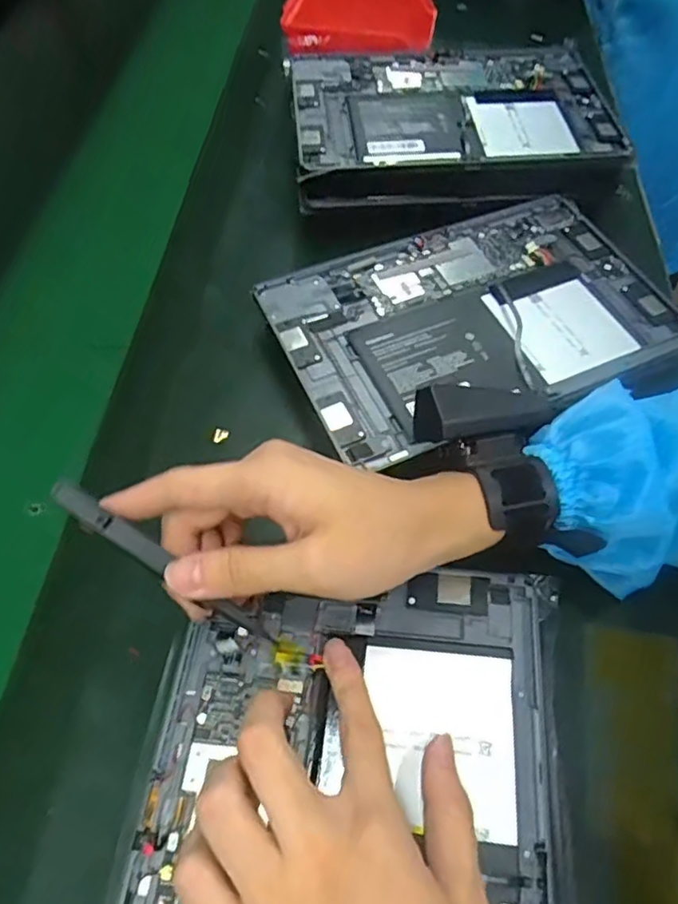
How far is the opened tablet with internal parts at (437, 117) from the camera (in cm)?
50.4
